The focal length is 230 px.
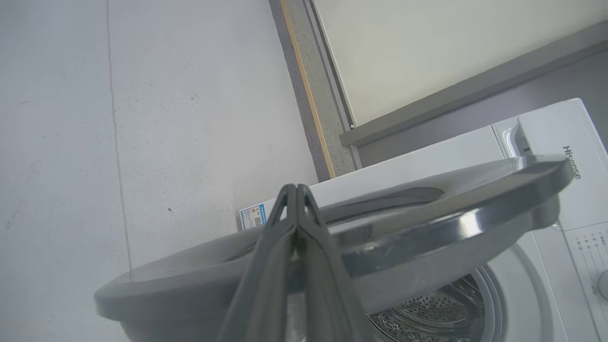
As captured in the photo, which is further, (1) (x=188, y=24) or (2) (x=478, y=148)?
(1) (x=188, y=24)

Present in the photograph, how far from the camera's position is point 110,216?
1.681 ft

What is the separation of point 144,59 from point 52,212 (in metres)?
0.520

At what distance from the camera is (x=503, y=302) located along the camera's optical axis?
391 mm

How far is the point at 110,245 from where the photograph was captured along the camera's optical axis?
0.494 m

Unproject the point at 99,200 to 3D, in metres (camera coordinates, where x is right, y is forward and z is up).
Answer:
(-0.457, 0.505, -0.079)

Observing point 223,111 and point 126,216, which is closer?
point 126,216

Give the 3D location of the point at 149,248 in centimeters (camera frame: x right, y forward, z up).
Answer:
(-37.4, 55.8, -20.3)

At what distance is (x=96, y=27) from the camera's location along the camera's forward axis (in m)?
0.626

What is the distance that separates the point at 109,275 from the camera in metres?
0.476

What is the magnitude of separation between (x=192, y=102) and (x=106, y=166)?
1.237 ft

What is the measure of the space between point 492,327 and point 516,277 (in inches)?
3.91

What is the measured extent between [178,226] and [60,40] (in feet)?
1.822

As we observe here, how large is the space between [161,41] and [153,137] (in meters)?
0.396

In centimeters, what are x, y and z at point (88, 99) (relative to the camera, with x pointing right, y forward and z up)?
(-53.2, 55.2, 16.2)

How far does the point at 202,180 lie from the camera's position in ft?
2.468

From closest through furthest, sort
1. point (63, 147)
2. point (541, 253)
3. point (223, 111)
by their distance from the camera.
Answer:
point (541, 253)
point (63, 147)
point (223, 111)

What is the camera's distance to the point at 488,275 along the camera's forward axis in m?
0.394

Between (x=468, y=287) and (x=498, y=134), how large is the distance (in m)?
0.282

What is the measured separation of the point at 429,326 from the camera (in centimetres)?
45.9

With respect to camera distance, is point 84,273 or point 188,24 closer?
point 84,273

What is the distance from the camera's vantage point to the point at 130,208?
0.554 meters

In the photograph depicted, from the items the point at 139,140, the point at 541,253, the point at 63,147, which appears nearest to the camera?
the point at 541,253
